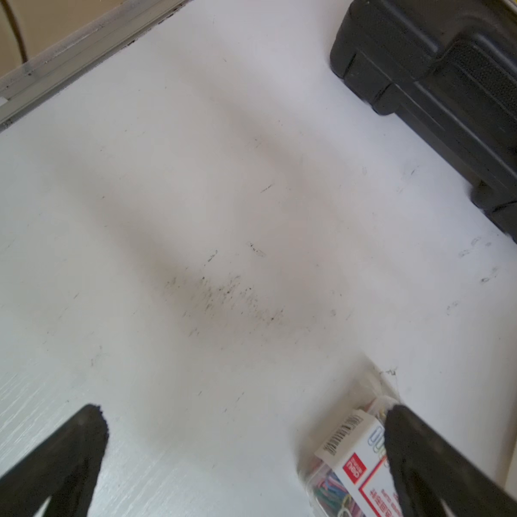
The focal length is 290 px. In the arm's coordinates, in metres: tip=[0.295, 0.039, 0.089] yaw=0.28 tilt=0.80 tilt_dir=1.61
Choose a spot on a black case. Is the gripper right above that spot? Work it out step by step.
Black case: pixel (443, 63)
Where the gripper would land: (214, 391)
Offset right in the picture ≈ 0.151 m
Offset up in the picture ≈ 0.206 m
Picture right, in the arm's axes = (cos(yaw), sin(yaw)) = (cos(0.28), sin(0.28)) = (0.961, 0.276)
Picture up, in the arm's axes = (-sin(yaw), cos(yaw)) = (-0.276, 0.961)
Move = offset right * picture right + offset up * picture up = 0.151 * (0.961, 0.276) + 0.206 * (-0.276, 0.961) = (0.088, 0.240) m
Goal = tip + move = (0.295, 0.039) + (0.088, 0.240) = (0.383, 0.279) m
Length of the move = sqrt(0.088^2 + 0.240^2) = 0.256 m
Lined up (within 0.02 m)? 0.256 >= 0.02, so no
